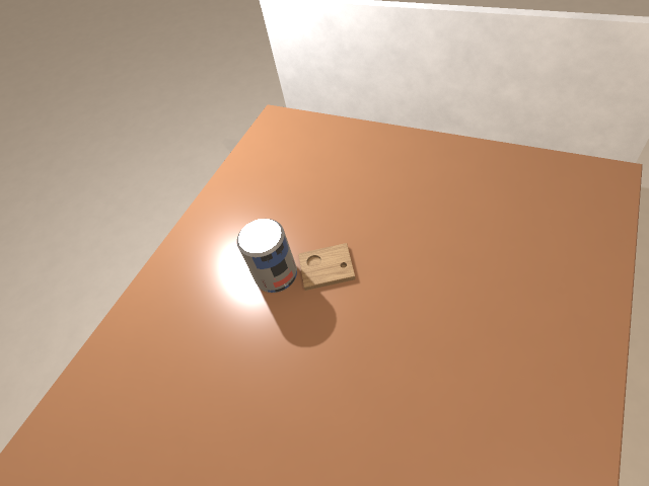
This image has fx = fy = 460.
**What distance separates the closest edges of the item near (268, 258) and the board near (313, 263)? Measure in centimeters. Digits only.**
0.7

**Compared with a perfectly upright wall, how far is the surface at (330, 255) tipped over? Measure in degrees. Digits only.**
90

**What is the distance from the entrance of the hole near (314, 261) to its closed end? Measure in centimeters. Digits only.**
0.5

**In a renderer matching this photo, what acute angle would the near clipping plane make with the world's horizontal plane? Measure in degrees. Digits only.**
38

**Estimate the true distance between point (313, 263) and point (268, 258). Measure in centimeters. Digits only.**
11.6

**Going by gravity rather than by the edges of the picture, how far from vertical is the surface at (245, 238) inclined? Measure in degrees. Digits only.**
90

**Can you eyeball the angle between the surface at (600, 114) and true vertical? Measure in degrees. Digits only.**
0

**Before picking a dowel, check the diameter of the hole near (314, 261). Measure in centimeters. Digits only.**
2.5

